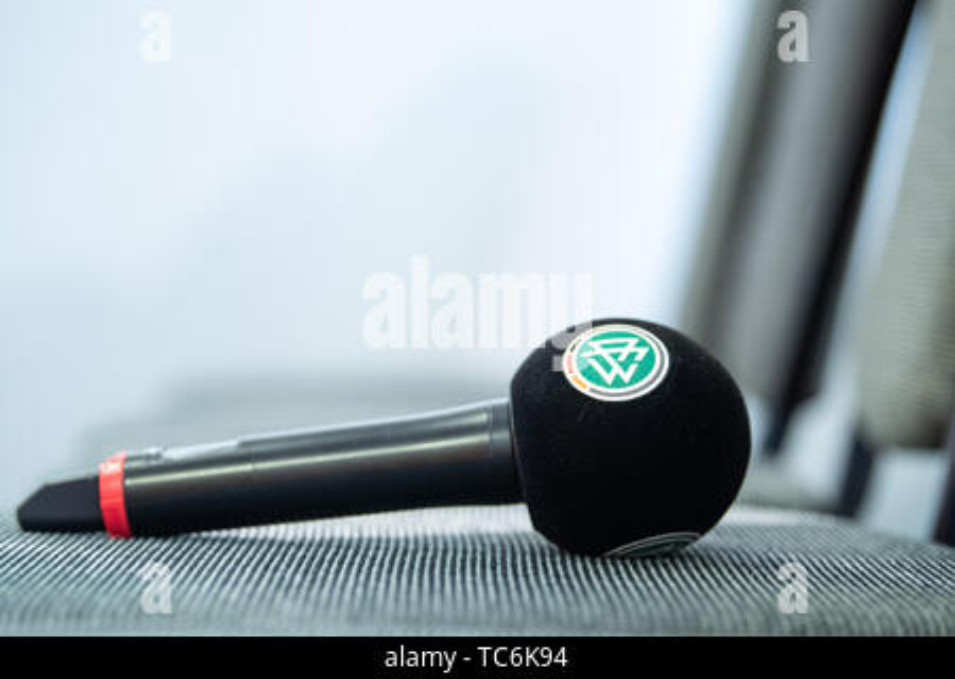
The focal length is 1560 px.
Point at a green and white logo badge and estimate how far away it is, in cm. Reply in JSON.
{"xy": [616, 361], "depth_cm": 63.1}
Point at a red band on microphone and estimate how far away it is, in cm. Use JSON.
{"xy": [113, 497], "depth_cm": 69.4}
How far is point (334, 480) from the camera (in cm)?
67.4
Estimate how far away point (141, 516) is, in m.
0.689
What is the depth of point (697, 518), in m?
0.635
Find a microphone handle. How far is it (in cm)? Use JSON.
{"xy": [327, 472], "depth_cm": 67.4}
